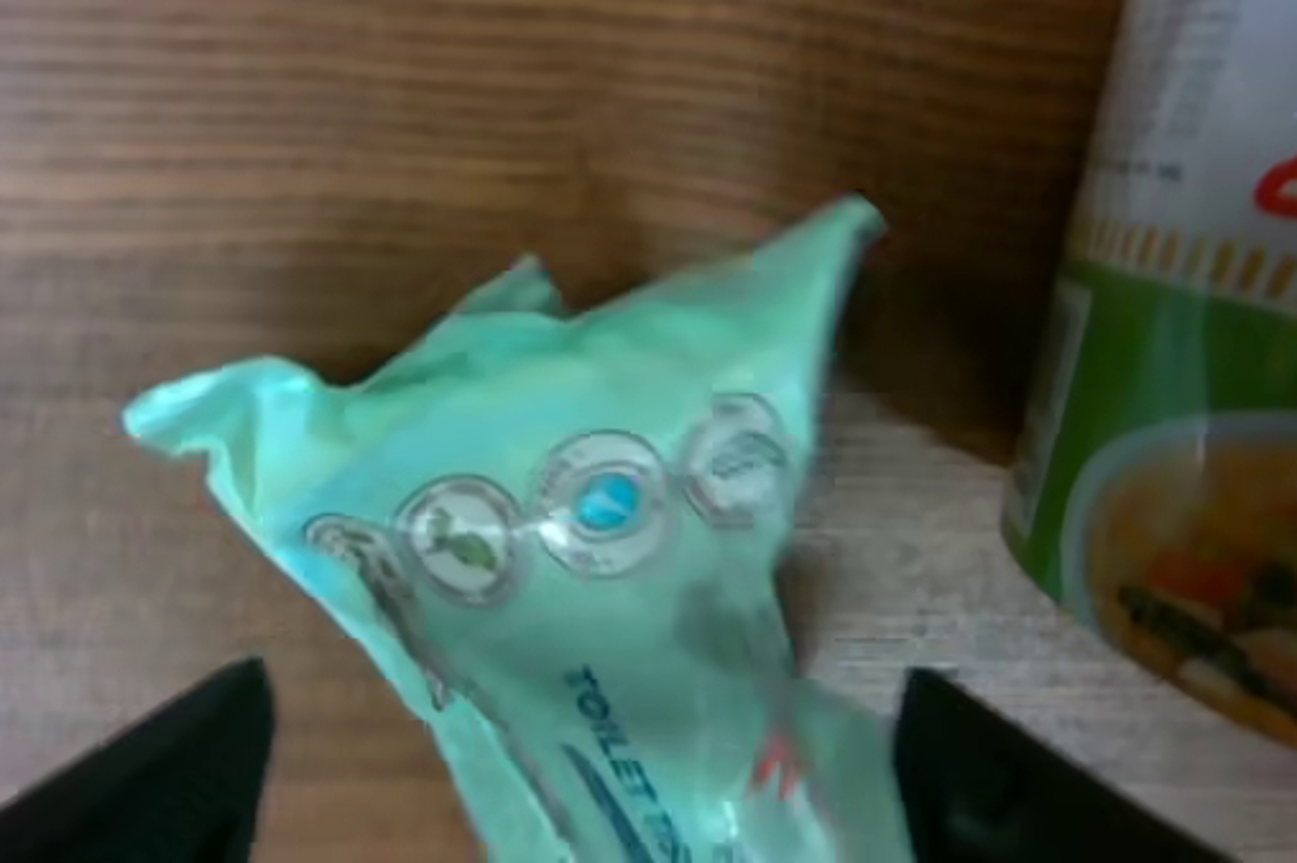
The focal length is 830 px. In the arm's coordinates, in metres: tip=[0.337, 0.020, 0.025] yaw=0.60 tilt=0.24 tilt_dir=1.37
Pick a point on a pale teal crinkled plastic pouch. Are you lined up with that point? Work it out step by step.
Pale teal crinkled plastic pouch: at (591, 557)
Spot straight below the gripper: (573, 680)
Error right in the picture ≈ 0.003 m
Error up in the picture ≈ 0.016 m
Picture right, in the arm's axes = (cos(yaw), sin(yaw)) = (cos(0.60), sin(0.60)) = (0.825, 0.565)
Picture up, in the arm's axes = (-sin(yaw), cos(yaw)) = (-0.565, 0.825)
Move = error right * picture right + error up * picture up = 0.003 * (0.825, 0.565) + 0.016 * (-0.565, 0.825) = (-0.007, 0.015) m
New position = tip + move = (0.337, 0.020) + (-0.007, 0.015) = (0.330, 0.035) m
Length of the move = sqrt((-0.007)^2 + 0.015^2) = 0.017 m
Lined up (within 0.02 m)? 0.017 < 0.02, so yes
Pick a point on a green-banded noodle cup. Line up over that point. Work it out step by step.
Green-banded noodle cup: at (1239, 381)
Spot straight below the gripper: (573, 680)
Error right in the picture ≈ 0.062 m
Error up in the picture ≈ 0.040 m
Picture right, in the arm's axes = (cos(yaw), sin(yaw)) = (cos(0.60), sin(0.60)) = (0.825, 0.565)
Picture up, in the arm's axes = (-sin(yaw), cos(yaw)) = (-0.565, 0.825)
Move = error right * picture right + error up * picture up = 0.062 * (0.825, 0.565) + 0.040 * (-0.565, 0.825) = (0.029, 0.068) m
New position = tip + move = (0.337, 0.020) + (0.029, 0.068) = (0.366, 0.088) m
Length of the move = sqrt(0.029^2 + 0.068^2) = 0.074 m
Lined up already (within 0.02 m)? 0.074 >= 0.02, so no
